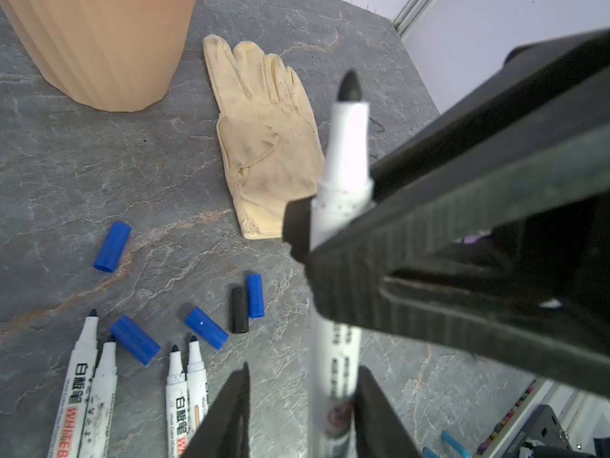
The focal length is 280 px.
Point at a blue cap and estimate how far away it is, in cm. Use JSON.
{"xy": [105, 263], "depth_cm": 19.8}
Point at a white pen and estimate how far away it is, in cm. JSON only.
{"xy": [64, 447], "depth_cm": 15.6}
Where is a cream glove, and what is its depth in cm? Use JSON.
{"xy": [268, 140], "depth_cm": 31.6}
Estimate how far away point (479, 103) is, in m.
0.064
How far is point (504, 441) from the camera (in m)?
0.326
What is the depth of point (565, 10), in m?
0.467
